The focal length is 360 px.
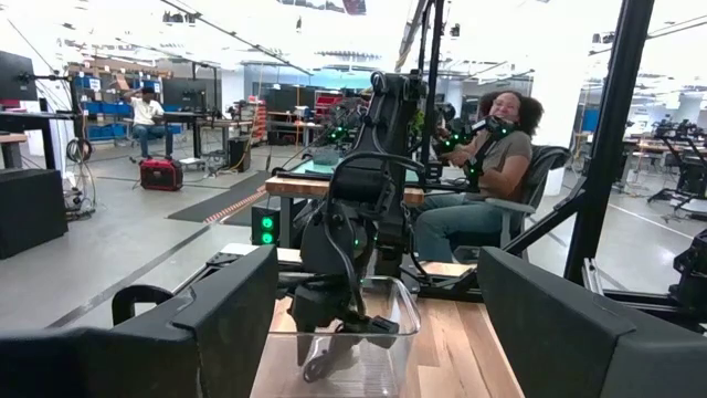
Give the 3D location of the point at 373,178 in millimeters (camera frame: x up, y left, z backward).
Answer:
(29, -23, -450)

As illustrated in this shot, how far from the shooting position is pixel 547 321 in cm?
7.6

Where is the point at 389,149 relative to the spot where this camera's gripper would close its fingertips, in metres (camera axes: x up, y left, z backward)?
(0.089, -0.035, -0.372)

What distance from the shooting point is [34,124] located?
3.408 m

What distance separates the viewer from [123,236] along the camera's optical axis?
312.8 cm

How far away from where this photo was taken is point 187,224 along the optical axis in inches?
136.47

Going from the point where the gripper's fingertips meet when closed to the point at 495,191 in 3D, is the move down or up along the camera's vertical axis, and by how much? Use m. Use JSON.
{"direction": "up", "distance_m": 0.066}

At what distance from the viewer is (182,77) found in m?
5.484

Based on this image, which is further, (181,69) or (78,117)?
(181,69)

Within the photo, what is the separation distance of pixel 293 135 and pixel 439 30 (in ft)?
14.200

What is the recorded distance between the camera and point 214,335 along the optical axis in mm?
66

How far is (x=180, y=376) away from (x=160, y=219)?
13.246ft

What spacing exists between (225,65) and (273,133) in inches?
48.84

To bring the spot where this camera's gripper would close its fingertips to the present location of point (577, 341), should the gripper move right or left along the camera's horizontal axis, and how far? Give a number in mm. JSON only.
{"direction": "right", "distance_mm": 32}

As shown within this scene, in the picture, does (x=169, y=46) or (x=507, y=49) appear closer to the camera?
(x=507, y=49)

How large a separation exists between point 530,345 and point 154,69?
6.459 metres

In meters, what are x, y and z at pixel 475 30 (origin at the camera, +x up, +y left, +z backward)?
(2.379, -1.664, -4.937)

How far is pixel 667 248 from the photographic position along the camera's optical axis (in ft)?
11.228

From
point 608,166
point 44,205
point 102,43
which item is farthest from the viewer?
point 102,43

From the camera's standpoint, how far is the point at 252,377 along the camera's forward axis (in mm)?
86

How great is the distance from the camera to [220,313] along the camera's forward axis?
0.068 metres

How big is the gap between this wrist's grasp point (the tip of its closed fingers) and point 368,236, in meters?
0.318

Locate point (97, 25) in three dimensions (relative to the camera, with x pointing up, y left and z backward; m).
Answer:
(2.515, 3.696, -5.063)

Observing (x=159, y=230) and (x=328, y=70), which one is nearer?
(x=159, y=230)

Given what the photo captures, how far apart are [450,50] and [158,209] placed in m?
4.323

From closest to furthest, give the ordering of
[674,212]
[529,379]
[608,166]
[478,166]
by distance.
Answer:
[529,379] < [608,166] < [478,166] < [674,212]

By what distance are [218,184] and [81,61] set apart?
2.602 meters
